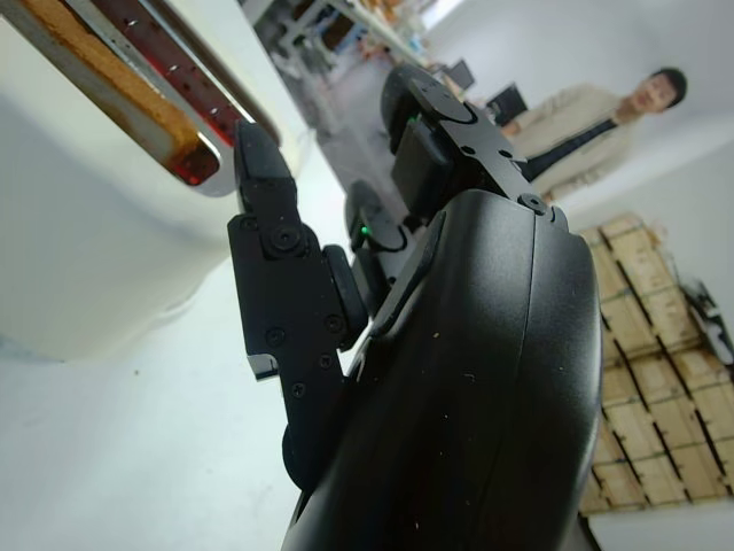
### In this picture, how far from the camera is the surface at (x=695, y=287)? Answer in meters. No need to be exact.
2.3

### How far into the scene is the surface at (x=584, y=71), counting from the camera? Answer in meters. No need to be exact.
2.9

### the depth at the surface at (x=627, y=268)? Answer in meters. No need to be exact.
2.4

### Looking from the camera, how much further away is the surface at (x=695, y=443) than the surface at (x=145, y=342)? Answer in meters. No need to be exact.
2.0

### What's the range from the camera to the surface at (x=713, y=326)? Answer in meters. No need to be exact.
2.2

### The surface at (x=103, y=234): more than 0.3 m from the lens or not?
no

